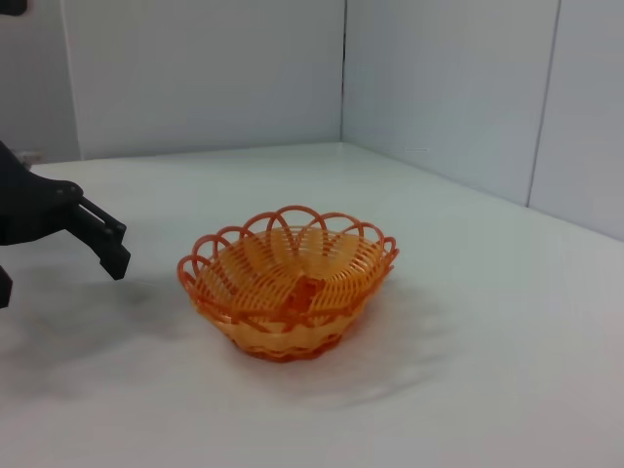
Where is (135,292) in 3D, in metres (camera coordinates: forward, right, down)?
(0.421, -0.130, 0.041)

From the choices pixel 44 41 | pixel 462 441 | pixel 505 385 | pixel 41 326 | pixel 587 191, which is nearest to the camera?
pixel 462 441

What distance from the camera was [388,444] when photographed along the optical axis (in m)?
0.276

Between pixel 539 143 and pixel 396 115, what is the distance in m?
0.254

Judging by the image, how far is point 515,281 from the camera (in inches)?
17.86

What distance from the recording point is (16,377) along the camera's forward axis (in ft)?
1.052

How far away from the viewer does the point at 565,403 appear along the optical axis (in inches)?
12.17

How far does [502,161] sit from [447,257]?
215 millimetres

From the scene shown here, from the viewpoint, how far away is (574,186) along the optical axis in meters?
0.580

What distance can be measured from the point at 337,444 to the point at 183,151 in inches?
25.85

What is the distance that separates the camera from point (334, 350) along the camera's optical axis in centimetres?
35.2

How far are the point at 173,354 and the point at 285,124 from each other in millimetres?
620

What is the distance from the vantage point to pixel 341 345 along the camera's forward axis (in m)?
0.357

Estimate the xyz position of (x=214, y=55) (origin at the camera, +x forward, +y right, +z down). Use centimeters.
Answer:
(83.5, -14.6, -25.4)

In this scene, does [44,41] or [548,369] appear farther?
[44,41]

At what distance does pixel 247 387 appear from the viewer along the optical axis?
1.038ft

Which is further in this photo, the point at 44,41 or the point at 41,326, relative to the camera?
the point at 44,41

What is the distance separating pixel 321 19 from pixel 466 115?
0.311 metres

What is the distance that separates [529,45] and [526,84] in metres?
0.038

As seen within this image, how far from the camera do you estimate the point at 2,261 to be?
46.6cm

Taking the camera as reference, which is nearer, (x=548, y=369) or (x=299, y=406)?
(x=299, y=406)

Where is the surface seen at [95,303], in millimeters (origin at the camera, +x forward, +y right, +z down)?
(403, -152, 46)

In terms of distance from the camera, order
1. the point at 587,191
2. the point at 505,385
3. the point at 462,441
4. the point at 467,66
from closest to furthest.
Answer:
the point at 462,441 → the point at 505,385 → the point at 587,191 → the point at 467,66
